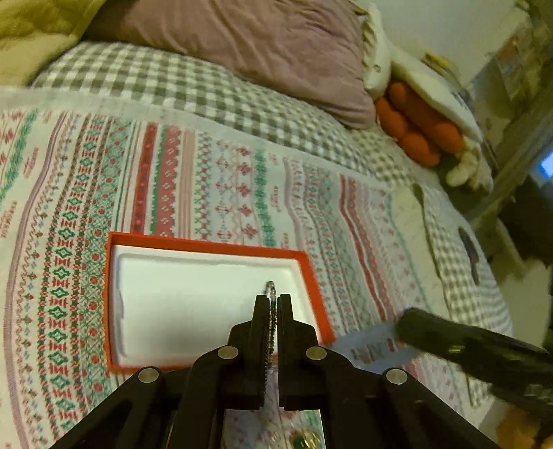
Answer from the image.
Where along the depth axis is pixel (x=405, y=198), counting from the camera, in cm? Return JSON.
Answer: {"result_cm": 50.5}
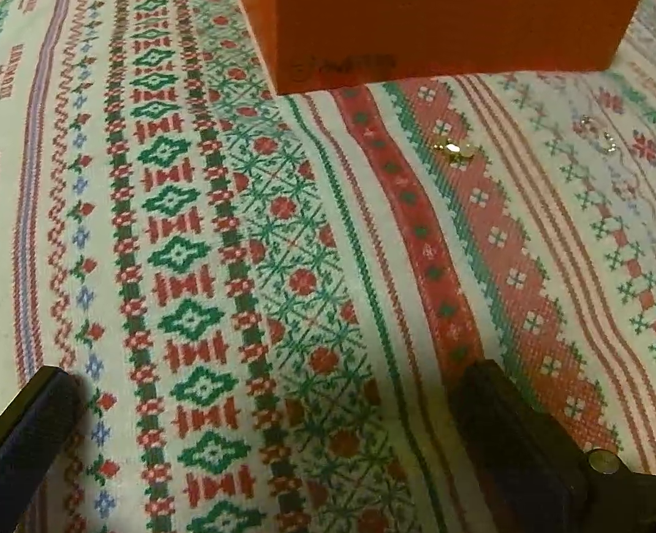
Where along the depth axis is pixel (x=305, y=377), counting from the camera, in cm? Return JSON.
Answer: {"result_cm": 10.9}
